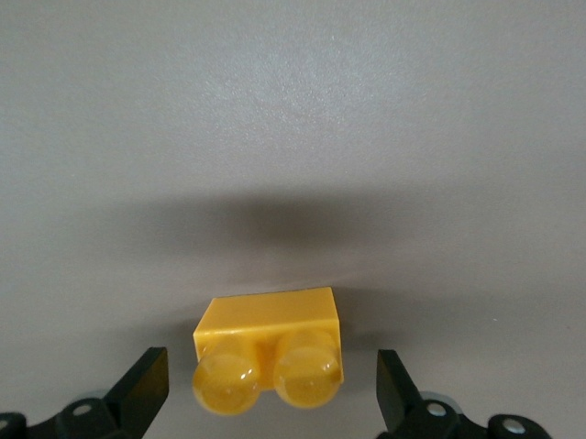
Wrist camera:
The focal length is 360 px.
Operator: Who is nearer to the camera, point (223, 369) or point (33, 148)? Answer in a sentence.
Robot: Point (223, 369) is in front.
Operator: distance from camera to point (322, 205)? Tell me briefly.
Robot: Approximately 7.0 in.
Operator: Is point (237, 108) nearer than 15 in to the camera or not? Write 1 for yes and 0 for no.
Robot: 1
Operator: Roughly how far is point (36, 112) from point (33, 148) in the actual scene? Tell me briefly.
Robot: Looks like 0.7 in.
